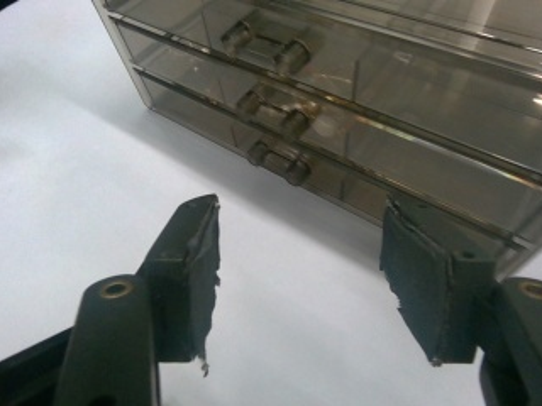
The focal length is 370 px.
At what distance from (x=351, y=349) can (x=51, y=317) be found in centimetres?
14.8

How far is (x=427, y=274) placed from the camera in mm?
78

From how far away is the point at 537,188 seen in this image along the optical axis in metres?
0.116

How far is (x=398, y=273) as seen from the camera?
92 mm

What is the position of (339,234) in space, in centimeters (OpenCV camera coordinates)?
(3.5, 1.6, 19.0)

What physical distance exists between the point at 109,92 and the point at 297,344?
223 mm

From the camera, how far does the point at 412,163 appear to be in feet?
0.468

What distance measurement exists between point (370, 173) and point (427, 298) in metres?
0.091

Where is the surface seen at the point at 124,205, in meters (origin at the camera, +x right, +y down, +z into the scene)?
(-0.086, 0.001, 0.216)

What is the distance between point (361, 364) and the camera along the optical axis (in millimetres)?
158

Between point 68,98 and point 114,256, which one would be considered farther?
point 68,98

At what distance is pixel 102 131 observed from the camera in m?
0.251

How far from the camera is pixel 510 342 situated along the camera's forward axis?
0.060m

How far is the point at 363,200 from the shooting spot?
7.11 inches

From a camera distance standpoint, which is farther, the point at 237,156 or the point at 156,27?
the point at 237,156

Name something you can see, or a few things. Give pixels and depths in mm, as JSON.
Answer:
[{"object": "handles", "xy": [276, 109], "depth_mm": 167}]

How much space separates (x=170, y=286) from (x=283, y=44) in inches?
4.02

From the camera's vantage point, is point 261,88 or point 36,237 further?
point 36,237
